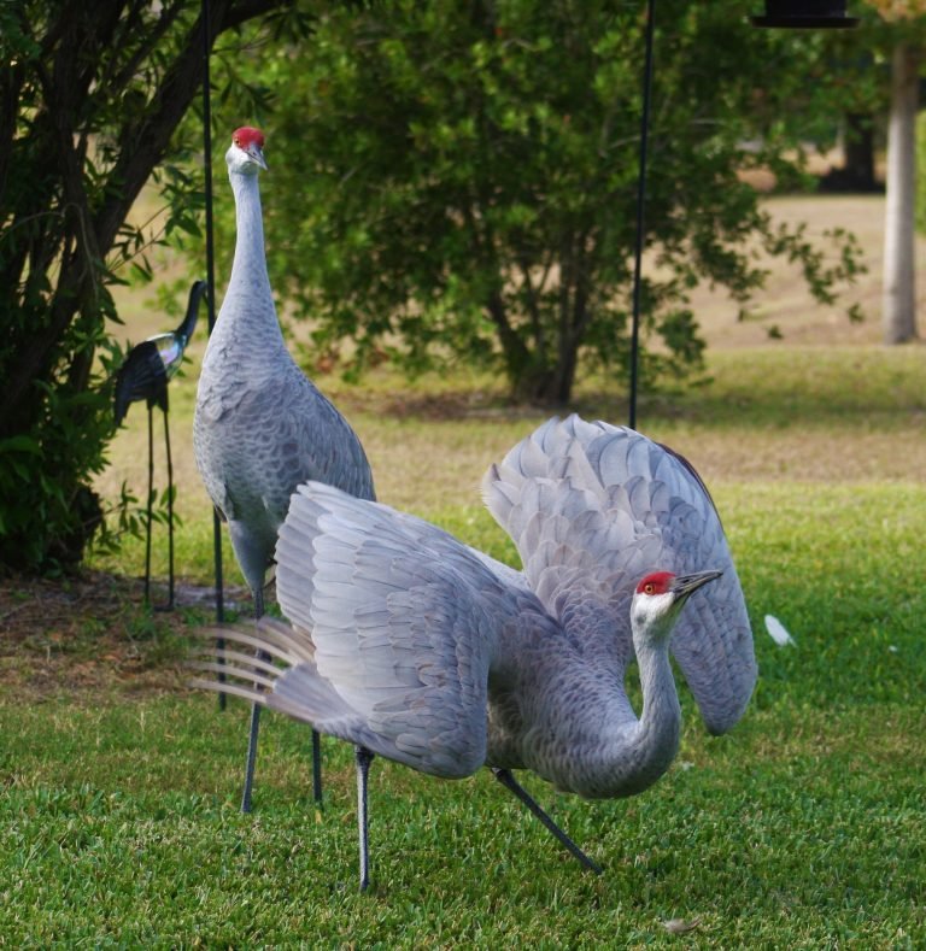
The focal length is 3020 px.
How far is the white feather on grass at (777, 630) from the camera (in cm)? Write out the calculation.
Opposite edges: (765, 615), (789, 645)
Physical span ≈ 17.4 cm
Span in the image = √((789 - 765)² + (645 - 615)²) = 38 px
Distance from the camera = focal length × physical span / span in the image = 3020 × 17.4 / 38 = 1382.8 cm
